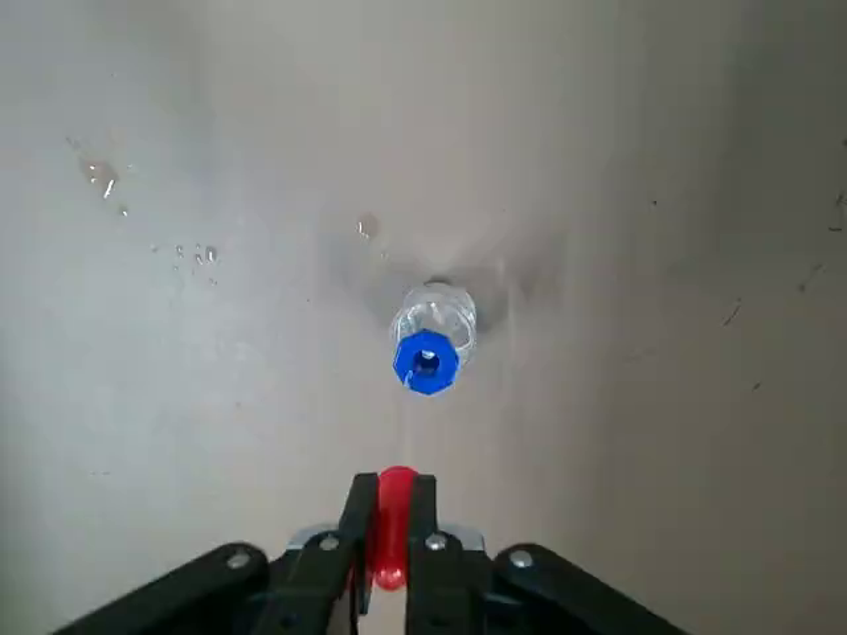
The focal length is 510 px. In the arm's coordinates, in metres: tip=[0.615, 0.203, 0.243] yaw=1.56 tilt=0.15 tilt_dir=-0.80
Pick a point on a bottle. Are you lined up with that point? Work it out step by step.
Bottle: at (433, 327)
Going straight down, the gripper lands at: (436, 365)
Gap right in the picture ≈ -0.002 m
Gap up in the picture ≈ 0.018 m
Picture right, in the arm's axes = (cos(yaw), sin(yaw)) = (cos(1.56), sin(1.56)) = (0.011, 1.000)
Picture up, in the arm's axes = (-sin(yaw), cos(yaw)) = (-1.000, 0.011)
Move = gap right × picture right + gap up × picture up = -0.002 × (0.011, 1.000) + 0.018 × (-1.000, 0.011) = (-0.018, -0.002) m
Target = tip + move = (0.615, 0.203) + (-0.018, -0.002) = (0.597, 0.201) m
Length of the move = √((-0.018)² + (-0.002)²) = 0.018 m
Lined up (within 0.02 m)? 0.018 < 0.02, so yes
